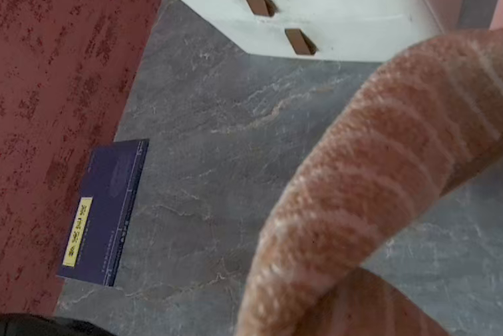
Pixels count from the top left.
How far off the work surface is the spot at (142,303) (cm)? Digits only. 0.0
